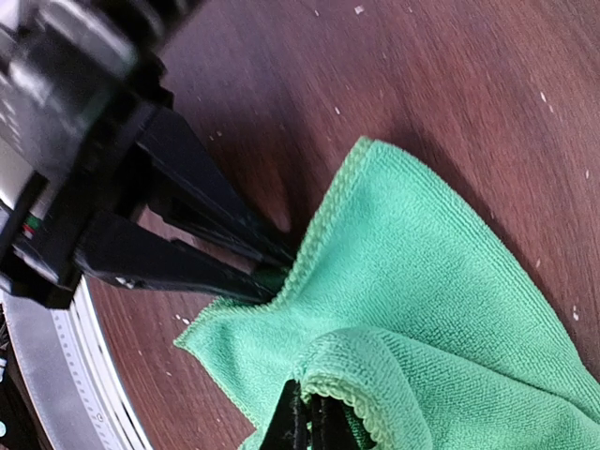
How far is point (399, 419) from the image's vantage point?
0.233 feet

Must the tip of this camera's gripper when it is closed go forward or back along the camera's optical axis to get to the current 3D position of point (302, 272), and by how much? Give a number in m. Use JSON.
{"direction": "forward", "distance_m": 0.029}

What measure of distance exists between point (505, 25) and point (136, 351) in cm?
29.9

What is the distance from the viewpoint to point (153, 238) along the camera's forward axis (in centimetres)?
9.3

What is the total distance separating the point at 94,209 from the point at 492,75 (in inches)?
5.90

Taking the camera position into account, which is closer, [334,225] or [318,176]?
[334,225]

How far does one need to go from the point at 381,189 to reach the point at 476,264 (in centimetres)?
4.4

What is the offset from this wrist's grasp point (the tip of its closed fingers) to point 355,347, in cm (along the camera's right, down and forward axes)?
(1.3, -2.0, -0.9)

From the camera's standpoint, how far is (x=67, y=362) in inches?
10.89

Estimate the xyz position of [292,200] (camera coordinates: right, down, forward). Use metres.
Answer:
(-0.006, -0.010, 0.142)

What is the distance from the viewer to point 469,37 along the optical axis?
0.104 meters

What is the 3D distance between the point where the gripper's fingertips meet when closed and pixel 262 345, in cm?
5.5

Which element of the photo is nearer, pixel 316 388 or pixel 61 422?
pixel 316 388

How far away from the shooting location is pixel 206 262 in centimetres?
10.5

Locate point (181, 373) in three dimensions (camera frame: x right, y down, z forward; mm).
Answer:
(-81, 99, 183)

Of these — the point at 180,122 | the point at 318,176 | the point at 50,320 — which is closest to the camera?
the point at 180,122

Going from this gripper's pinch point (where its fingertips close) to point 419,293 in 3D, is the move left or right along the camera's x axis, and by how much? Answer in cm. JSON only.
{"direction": "right", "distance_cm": 4.1}

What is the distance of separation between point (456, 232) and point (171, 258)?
0.097 meters

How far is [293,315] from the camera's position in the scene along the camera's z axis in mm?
130

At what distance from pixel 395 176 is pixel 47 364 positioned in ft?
1.683

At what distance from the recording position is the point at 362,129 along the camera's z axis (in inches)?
4.97

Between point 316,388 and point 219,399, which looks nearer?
point 316,388

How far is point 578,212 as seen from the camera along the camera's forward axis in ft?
0.291

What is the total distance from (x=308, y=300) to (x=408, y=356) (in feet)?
0.152

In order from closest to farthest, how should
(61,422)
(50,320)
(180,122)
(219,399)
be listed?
(180,122) < (219,399) < (50,320) < (61,422)

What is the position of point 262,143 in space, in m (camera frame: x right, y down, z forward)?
(-0.020, -0.038, 0.148)

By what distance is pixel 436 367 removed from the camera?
97 mm
